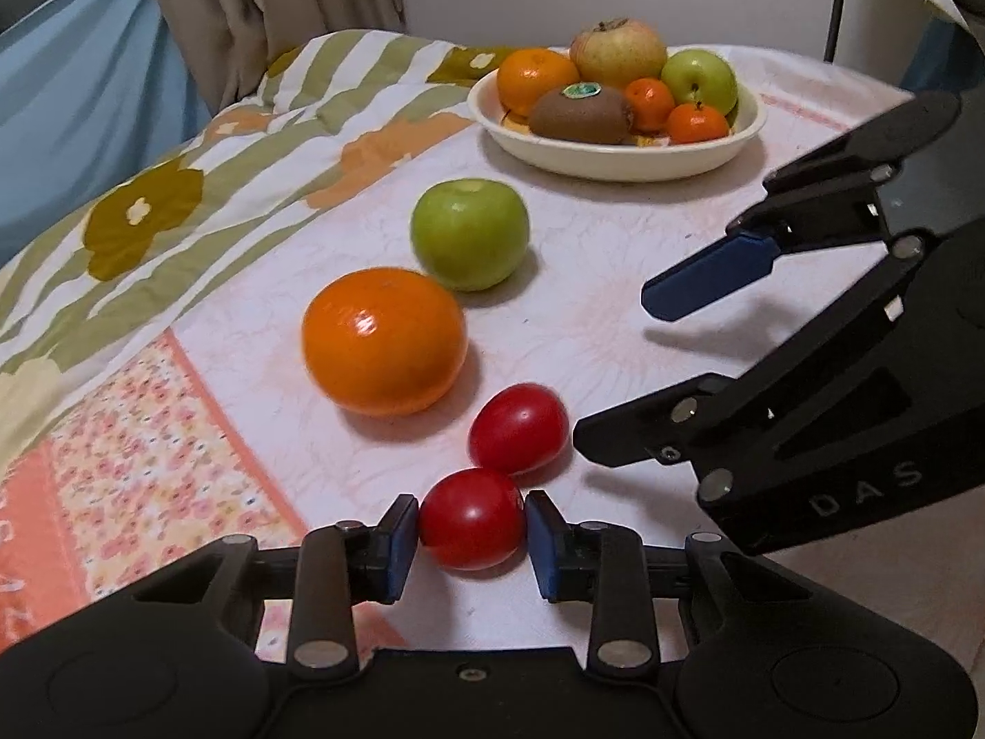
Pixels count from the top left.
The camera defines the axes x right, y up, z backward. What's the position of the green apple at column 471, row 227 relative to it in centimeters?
(0.0, 6.7, -20.4)

